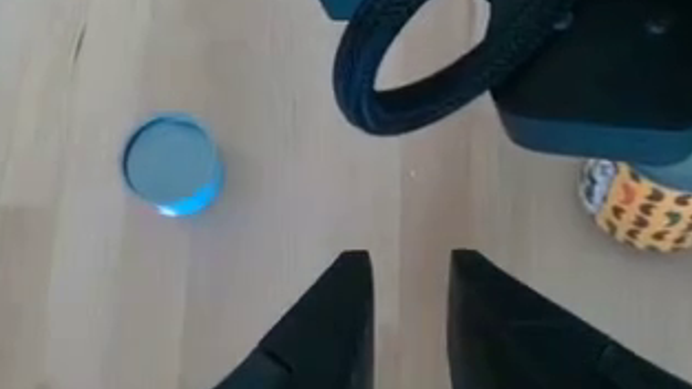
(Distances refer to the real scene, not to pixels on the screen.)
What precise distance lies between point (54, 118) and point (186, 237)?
0.450 feet

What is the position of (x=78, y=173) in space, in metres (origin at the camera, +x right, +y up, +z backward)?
(-0.190, 0.015, -0.501)

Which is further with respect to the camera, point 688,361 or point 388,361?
point 388,361

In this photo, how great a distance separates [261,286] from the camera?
18.71 inches

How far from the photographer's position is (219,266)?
1.575 ft

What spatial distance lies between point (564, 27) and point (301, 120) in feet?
1.159

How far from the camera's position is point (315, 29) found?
52.1cm

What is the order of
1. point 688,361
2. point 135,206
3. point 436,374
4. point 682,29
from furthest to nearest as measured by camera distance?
point 135,206, point 436,374, point 688,361, point 682,29

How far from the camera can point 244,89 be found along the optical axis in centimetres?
51.2

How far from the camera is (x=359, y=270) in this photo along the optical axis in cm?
9.6

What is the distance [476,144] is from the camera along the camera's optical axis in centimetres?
49.4

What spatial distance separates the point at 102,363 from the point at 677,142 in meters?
0.409

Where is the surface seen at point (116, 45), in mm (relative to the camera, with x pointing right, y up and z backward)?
(-172, 112, -525)

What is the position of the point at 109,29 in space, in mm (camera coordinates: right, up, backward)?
(-179, 124, -529)

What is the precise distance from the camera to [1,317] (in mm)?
478

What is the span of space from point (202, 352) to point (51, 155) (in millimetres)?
180

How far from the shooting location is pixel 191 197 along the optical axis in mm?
470

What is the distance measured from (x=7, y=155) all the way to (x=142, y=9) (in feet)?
0.479

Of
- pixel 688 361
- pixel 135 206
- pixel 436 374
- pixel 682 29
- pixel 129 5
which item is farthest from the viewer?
pixel 129 5

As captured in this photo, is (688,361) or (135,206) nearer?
(688,361)

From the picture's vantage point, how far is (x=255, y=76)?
0.514m

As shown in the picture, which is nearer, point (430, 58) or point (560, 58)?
point (560, 58)

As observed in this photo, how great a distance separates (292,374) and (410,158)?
1.416 ft
